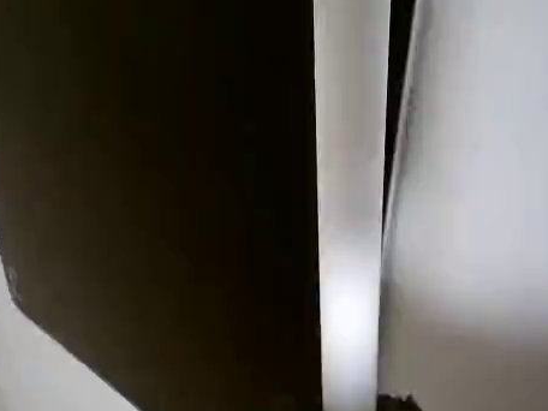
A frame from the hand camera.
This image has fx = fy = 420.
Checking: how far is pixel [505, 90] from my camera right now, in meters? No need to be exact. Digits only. 0.10
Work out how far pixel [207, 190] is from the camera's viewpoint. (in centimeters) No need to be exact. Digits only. 14
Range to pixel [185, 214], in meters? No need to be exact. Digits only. 0.15
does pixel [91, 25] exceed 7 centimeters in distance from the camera Yes
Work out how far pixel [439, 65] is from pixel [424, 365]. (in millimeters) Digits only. 95
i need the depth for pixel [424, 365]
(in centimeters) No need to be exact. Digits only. 14
